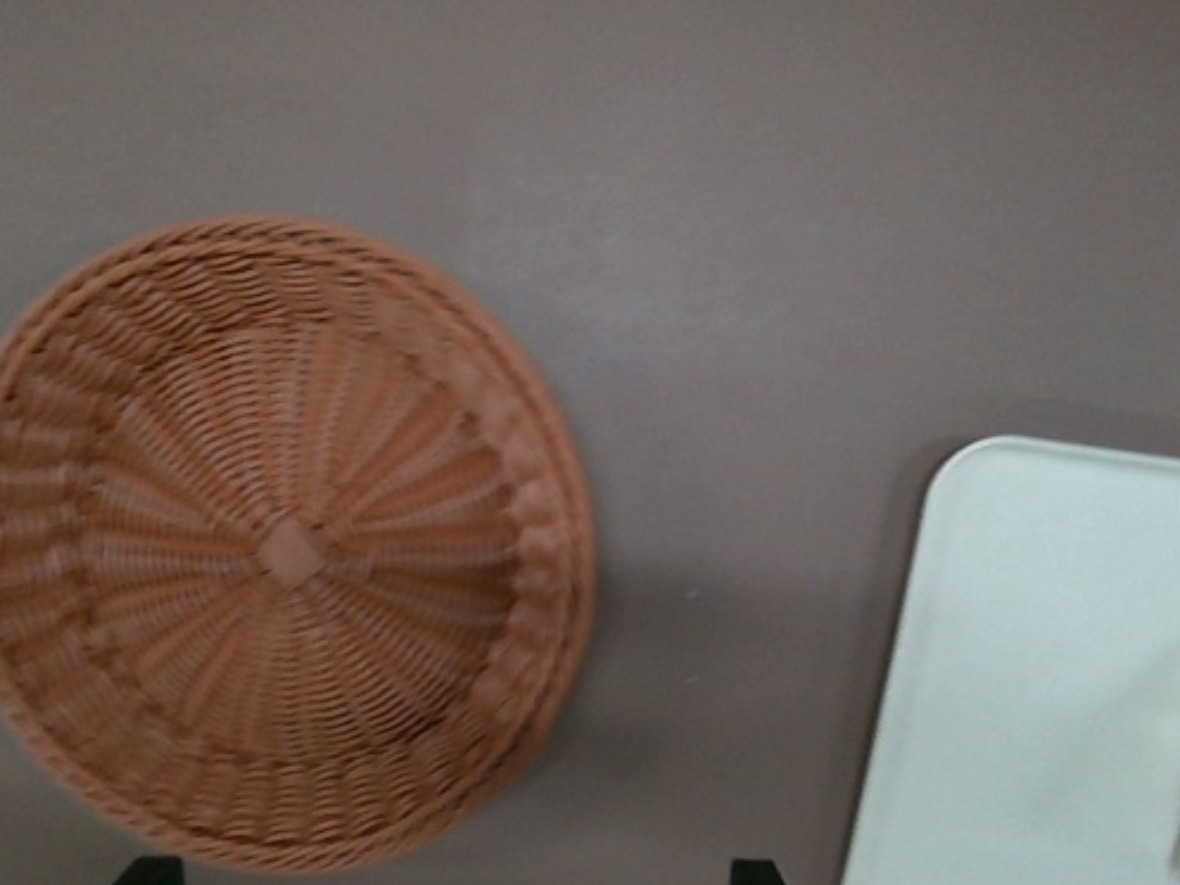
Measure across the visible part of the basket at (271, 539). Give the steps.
True size ≈ 29.1 cm
Opposite edges: (270, 219), (270, 869)
Size in the image = 869 − 219 = 650 px
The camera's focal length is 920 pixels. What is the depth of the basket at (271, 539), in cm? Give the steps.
Distance from the camera = focal length × true size ÷ size in the image = 920 × 29.1 ÷ 650 = 41.2 cm
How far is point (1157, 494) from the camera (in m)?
0.430
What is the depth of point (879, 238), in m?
0.420
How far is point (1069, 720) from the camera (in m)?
0.451
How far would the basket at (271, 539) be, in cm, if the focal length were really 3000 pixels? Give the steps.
Distance from the camera = focal length × true size ÷ size in the image = 3000 × 29.1 ÷ 650 = 134.3 cm
